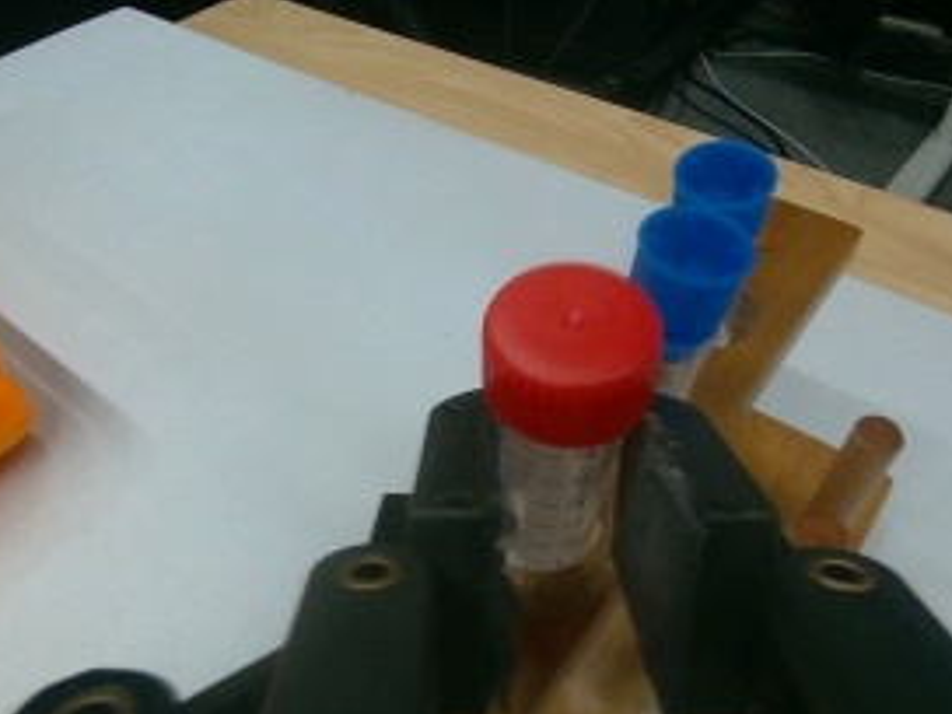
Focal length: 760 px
The true width of the red cap at x=572, y=327 is 0.017 meters.
